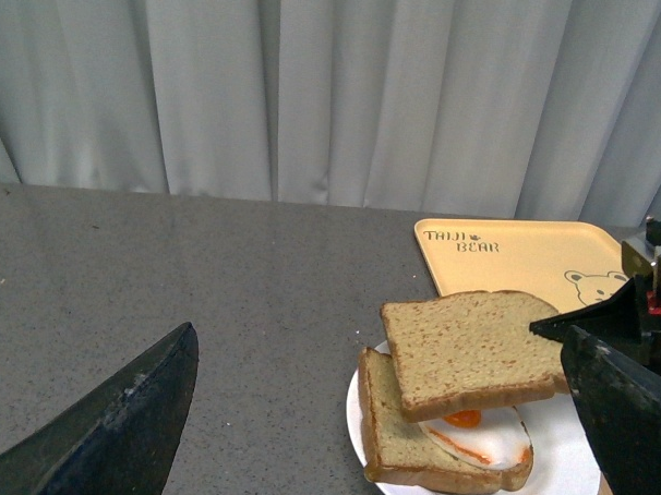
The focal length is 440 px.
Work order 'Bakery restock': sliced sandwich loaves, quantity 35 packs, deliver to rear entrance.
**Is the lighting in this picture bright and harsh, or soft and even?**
Soft and fairly even

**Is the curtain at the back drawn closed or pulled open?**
The curtain is drawn closed across the background.

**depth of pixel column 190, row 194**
29.5 inches

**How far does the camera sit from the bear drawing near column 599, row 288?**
22.6 inches

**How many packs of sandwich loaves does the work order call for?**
35 packs

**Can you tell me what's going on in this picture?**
A dark gripper holds a slice of bread over another slice topped with a fried egg on a white plate, on a dark grey surface in front of a pale curtain.

